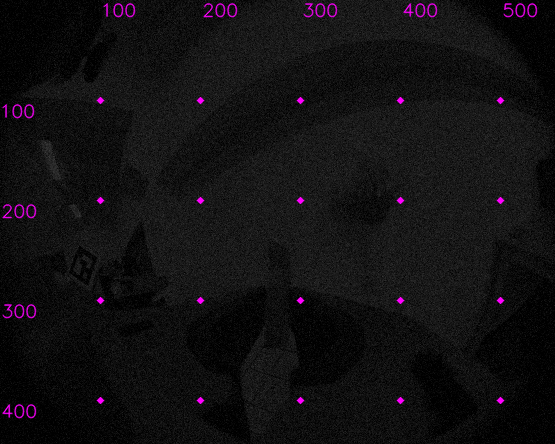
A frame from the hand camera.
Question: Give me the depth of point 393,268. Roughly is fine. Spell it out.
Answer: thirty-one centimetres

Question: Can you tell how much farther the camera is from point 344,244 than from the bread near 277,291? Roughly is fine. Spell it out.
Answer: thirty centimetres

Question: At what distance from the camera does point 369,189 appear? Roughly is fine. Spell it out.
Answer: twenty-six centimetres

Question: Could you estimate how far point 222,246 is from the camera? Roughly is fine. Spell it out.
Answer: sixty-two centimetres

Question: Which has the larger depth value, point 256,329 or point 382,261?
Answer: point 382,261

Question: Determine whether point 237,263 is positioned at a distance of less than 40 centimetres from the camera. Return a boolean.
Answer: false

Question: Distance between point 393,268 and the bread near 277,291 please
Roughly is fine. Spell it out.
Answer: forty-two centimetres

